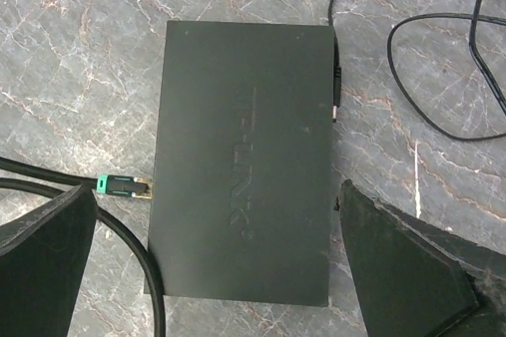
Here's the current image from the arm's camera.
(1) Give me the width of the black box, please. (Unit: centimetres) Tell me briefly.
Solution: Width-wise, the black box comes in at 9.8cm.
(2) How long is the black box in actual size? (Unit: centimetres) Tell me briefly.
Solution: The overall length of the black box works out to 15.7cm.
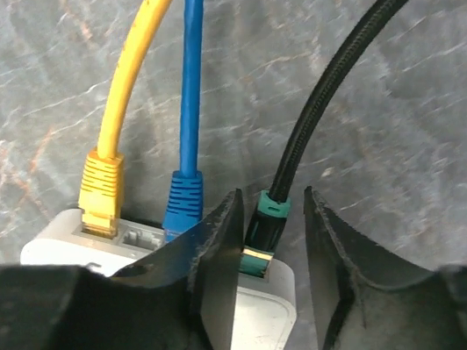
(3) Give me the width of the yellow plug @ [102, 186], please. (Unit: centimetres) Tell me briefly.
Solution: Width-wise, the yellow plug @ [102, 186] comes in at 1.4cm.
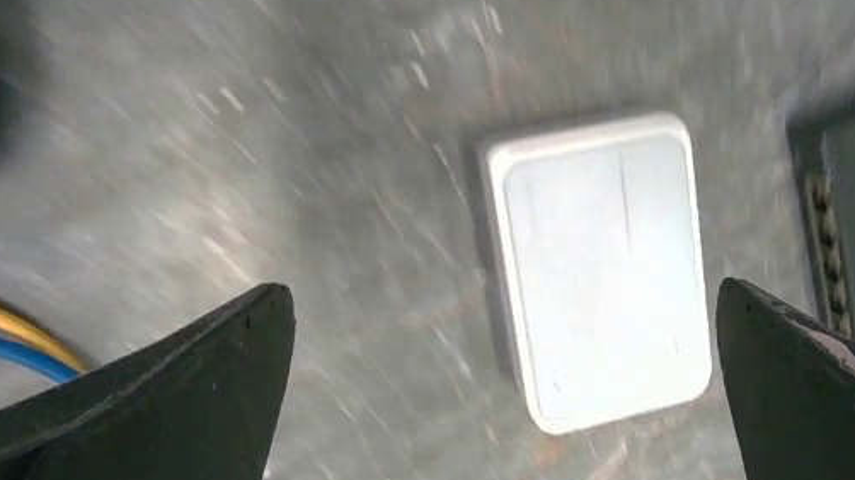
(4) Give me the width of the white box, please. (Unit: centimetres) Tell me briefly.
Solution: Width-wise, the white box comes in at 7.1cm.
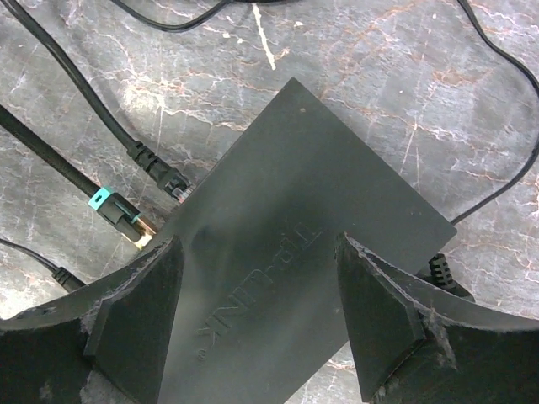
(5) Give me the width of the teal-collared plug @ [109, 204], please. (Unit: centimetres) Tell me briefly.
Solution: Width-wise, the teal-collared plug @ [109, 204] comes in at 1.3cm.
